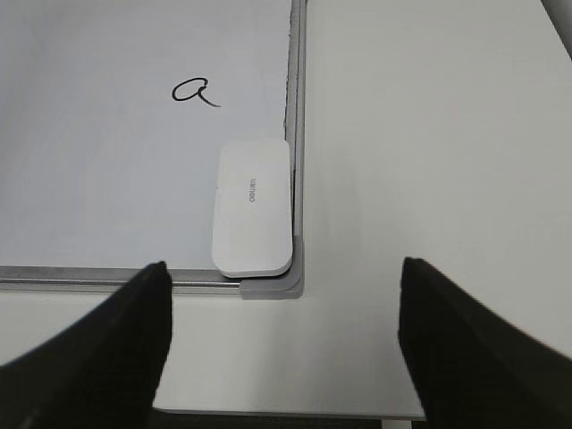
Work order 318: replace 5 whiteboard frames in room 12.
I'd like the distance from the camera to the spot at (x=483, y=406). I need it in cm.
Answer: 7.5cm
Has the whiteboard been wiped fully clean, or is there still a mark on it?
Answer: There is still a mark on it
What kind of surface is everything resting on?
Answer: A plain white tabletop
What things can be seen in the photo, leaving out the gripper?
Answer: A whiteboard and a white eraser
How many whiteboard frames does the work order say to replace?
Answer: The work order says to replace 5 whiteboard frames.
